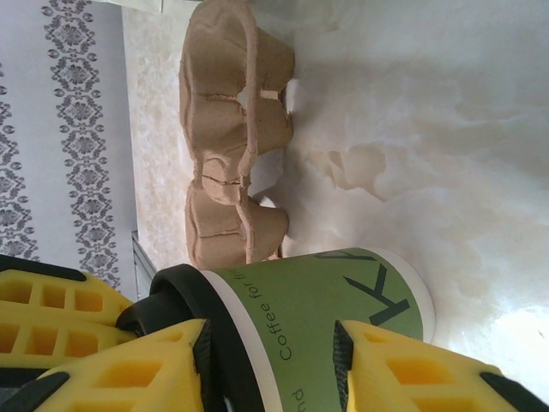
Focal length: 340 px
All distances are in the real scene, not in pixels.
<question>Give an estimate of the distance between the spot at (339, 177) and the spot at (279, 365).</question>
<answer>Roughly 12.0 cm</answer>
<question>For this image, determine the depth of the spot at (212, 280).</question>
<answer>Roughly 11.2 cm</answer>
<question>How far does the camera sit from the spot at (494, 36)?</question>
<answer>Roughly 12.0 cm</answer>
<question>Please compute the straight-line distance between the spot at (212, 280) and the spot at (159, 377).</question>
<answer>Roughly 5.0 cm</answer>
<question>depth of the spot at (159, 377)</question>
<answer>Roughly 6.3 cm</answer>
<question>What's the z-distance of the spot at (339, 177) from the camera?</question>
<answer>Roughly 19.4 cm</answer>
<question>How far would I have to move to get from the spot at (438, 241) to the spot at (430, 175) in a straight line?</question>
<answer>Roughly 3.0 cm</answer>
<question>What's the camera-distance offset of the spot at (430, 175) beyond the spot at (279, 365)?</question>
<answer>Roughly 4.9 cm</answer>
